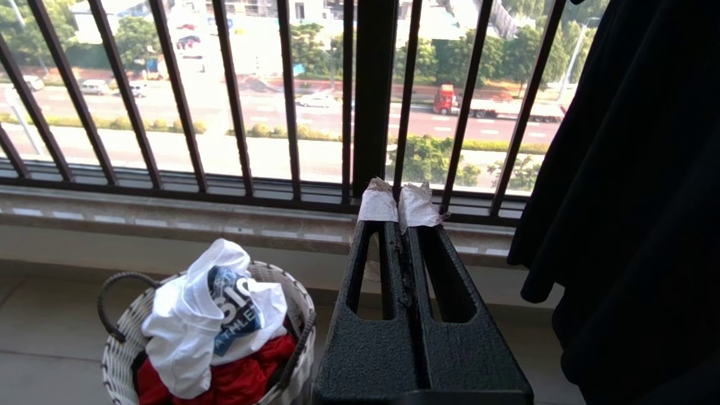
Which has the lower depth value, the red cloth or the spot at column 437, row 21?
the red cloth
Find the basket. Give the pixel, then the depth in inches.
column 116, row 360, 29 inches
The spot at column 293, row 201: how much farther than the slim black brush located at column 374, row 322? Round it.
not in view
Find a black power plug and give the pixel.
no black power plug in this image
